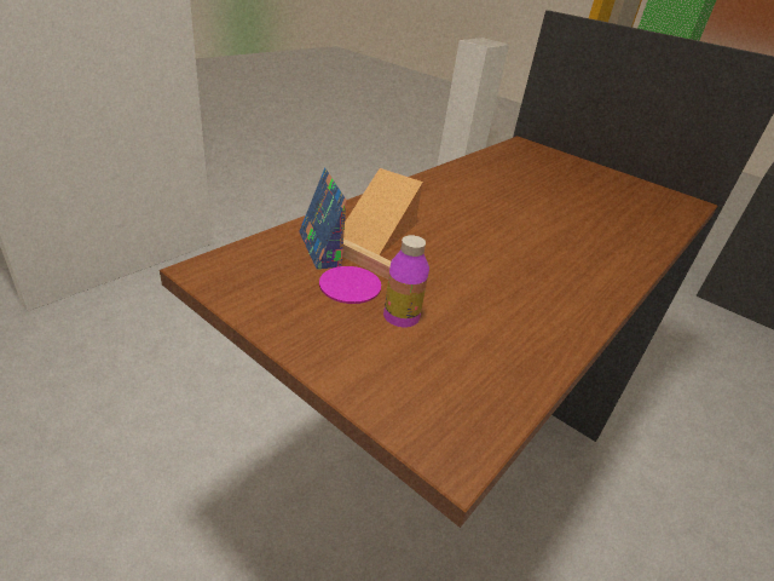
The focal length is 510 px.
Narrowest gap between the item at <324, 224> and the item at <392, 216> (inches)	0.4
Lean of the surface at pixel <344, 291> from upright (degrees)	90
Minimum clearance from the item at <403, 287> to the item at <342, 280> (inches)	1.0
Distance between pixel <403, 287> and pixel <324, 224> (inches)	7.8
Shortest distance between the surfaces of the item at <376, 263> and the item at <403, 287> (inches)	2.0
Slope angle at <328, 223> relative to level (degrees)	71
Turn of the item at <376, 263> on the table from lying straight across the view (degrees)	36
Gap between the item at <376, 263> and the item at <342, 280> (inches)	0.3
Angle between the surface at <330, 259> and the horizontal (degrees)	90
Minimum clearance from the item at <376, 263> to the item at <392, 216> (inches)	0.7
